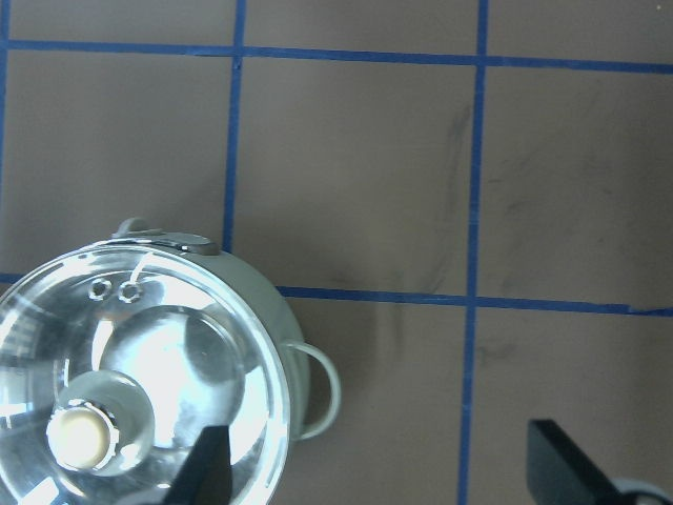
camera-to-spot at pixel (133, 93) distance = 19 inches.
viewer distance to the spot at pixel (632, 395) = 19 inches.
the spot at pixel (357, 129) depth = 19 inches.
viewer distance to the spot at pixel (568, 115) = 19 inches.
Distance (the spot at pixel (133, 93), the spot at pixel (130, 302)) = 9 inches.
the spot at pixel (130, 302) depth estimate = 16 inches.
